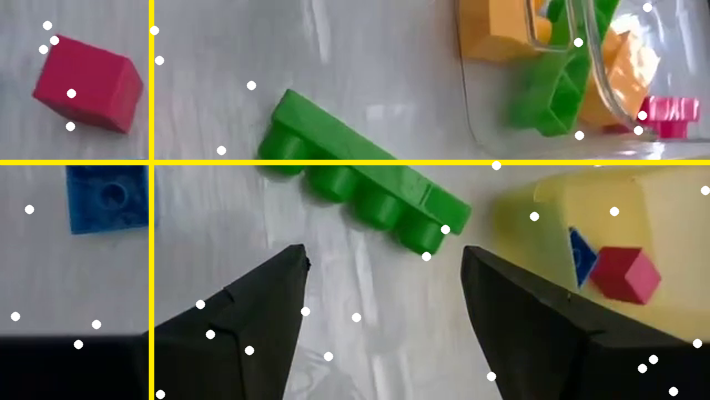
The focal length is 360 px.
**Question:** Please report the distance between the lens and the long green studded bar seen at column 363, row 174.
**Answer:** roughly 0.197 meters

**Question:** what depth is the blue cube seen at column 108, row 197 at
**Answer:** roughly 0.166 meters

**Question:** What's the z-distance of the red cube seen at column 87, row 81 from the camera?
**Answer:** roughly 0.158 meters

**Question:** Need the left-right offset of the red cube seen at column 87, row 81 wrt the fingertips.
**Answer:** 0.130 meters left

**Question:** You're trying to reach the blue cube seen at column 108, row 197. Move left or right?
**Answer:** left

